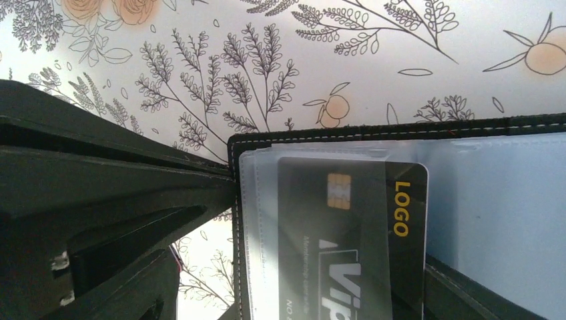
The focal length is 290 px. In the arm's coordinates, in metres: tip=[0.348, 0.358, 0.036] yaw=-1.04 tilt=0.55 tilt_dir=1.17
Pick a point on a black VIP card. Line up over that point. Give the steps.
Black VIP card: pixel (352, 238)
Going straight down, the gripper lands at: (298, 255)
Gap right in the picture ≈ 0.020 m
Gap up in the picture ≈ 0.010 m
Picture right, in the arm's axes = (cos(yaw), sin(yaw)) = (cos(-1.04), sin(-1.04)) = (0.506, -0.862)
Picture up, in the arm's axes = (-sin(yaw), cos(yaw)) = (0.862, 0.506)
Move = gap right × picture right + gap up × picture up = 0.020 × (0.506, -0.862) + 0.010 × (0.862, 0.506) = (0.019, -0.012) m
Goal = tip + move = (0.348, 0.358) + (0.019, -0.012) = (0.367, 0.346) m
Distance to move = √(0.019² + (-0.012)²) = 0.022 m
Lined up before the move (within 0.02 m)? 0.022 ≥ 0.02, so no
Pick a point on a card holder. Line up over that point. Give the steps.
Card holder: pixel (352, 136)
Going straight down, the gripper lands at: (298, 255)
Gap right in the picture ≈ 0.018 m
Gap up in the picture ≈ 0.044 m
Picture right, in the arm's axes = (cos(yaw), sin(yaw)) = (cos(-1.04), sin(-1.04)) = (0.506, -0.862)
Picture up, in the arm's axes = (-sin(yaw), cos(yaw)) = (0.862, 0.506)
Move = gap right × picture right + gap up × picture up = 0.018 × (0.506, -0.862) + 0.044 × (0.862, 0.506) = (0.047, 0.007) m
Goal = tip + move = (0.348, 0.358) + (0.047, 0.007) = (0.395, 0.365) m
Distance to move = √(0.047² + 0.007²) = 0.048 m
Lined up before the move (within 0.02 m)? 0.048 ≥ 0.02, so no
